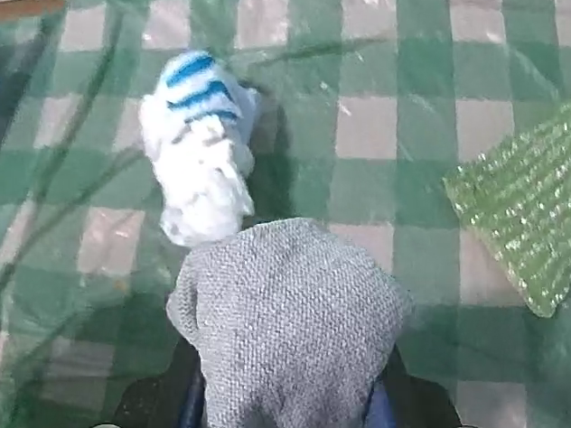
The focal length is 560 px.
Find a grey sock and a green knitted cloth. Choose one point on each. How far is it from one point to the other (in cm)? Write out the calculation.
Grey sock: at (291, 318), depth ≈ 9.4 cm
Green knitted cloth: at (567, 191), depth ≈ 22.6 cm
Difference across the image ≈ 12.6 cm
Depth difference = 22.6 - 9.4 = 13.2 cm
Straight-line distance = sqrt(difference across the image^2 + depth difference^2) = sqrt(12.6^2 + 13.2^2) = 18.2 cm
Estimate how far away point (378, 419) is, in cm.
8.9
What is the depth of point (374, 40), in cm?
28.6
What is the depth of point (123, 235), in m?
0.258
